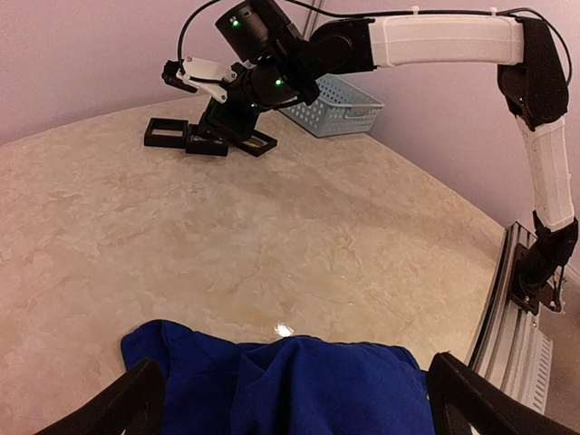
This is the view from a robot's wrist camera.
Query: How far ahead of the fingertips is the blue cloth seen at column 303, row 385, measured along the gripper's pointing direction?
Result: around 4.8 cm
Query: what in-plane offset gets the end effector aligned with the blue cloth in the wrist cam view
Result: right 0.8 cm, down 7.4 cm
